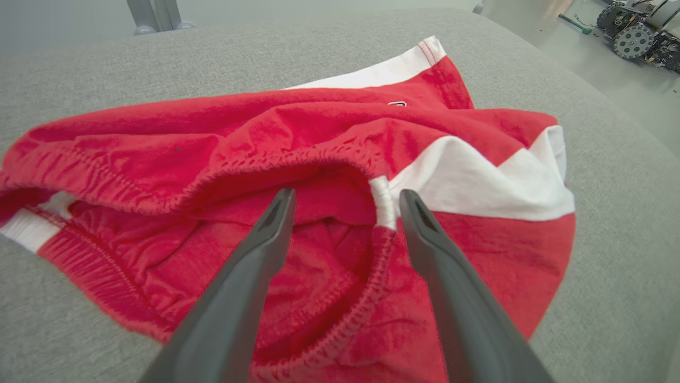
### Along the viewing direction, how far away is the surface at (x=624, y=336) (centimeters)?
It's roughly 15.7 centimeters from the lens.

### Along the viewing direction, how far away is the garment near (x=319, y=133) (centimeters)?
It's roughly 13.3 centimeters from the lens.

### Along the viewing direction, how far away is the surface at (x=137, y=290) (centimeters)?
It's roughly 10.6 centimeters from the lens.

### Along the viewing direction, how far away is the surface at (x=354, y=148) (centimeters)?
It's roughly 10.8 centimeters from the lens.

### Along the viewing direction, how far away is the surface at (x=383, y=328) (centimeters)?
It's roughly 10.3 centimeters from the lens.

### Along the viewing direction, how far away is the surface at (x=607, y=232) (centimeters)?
It's roughly 19.9 centimeters from the lens.

